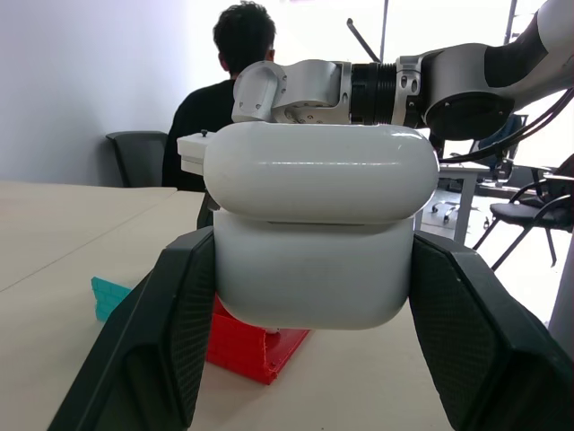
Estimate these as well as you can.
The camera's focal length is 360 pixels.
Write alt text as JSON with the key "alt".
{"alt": "Dark gripper jaws holding a glossy white rounded case over a pale table, with a robot arm and a person behind"}

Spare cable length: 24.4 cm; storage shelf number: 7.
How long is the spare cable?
The spare cable is 24.4 cm long.

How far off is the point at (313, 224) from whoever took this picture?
roughly 85 millimetres

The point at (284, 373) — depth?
roughly 257 millimetres

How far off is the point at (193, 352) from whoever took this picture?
roughly 71 millimetres

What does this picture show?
A gripper with dark jaws holds a glossy white rounded case above a light tabletop, with a red object, a robot arm and a person in the background.

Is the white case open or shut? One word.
Shut

